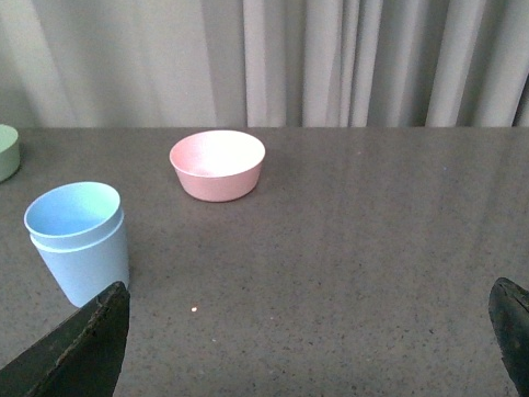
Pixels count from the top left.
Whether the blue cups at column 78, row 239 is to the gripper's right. no
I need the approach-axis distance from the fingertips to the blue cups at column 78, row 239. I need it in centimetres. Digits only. 20.5
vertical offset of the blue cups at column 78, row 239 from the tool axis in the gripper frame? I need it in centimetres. 13.5 down
